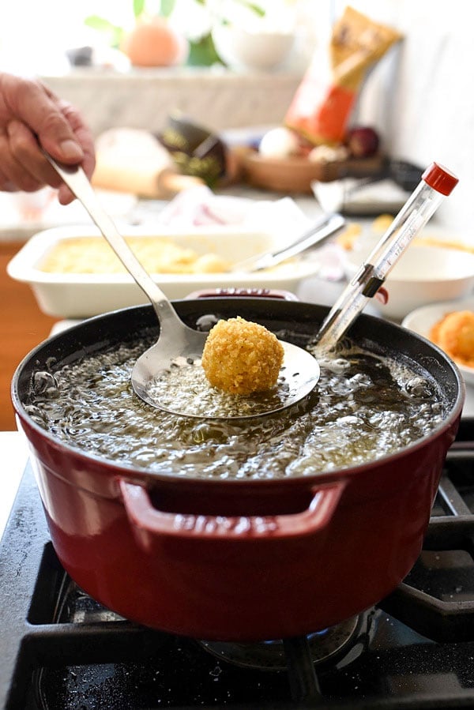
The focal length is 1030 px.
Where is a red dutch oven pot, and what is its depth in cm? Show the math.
Pixel: (236, 522)
Edges: (43, 503), (429, 506)
Size in the image = sqrt((429 - 43)**2 + (506 - 503)**2) = 386 px
Actual size ~ 19.8 cm
Distance = focal length * actual size / size in the image = 1030 * 19.8 / 386 = 52.8 cm
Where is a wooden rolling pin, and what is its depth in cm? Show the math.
Pixel: (137, 166)
Edges: (95, 148), (202, 184)
Size in the image = sqrt((202 - 95)**2 + (184 - 148)**2) = 113 px
Actual size ~ 18.5 cm
Distance = focal length * actual size / size in the image = 1030 * 18.5 / 113 = 168.6 cm
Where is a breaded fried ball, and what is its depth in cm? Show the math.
Pixel: (242, 357)
Edges: (205, 343), (279, 371)
Size in the image = sqrt((279 - 205)**2 + (371 - 343)**2) = 79 px
Actual size ~ 4.9 cm
Distance = focal length * actual size / size in the image = 1030 * 4.9 / 79 = 63.9 cm
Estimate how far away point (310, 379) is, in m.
0.655
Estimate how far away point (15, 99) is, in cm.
86.3
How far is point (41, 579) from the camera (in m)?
0.607
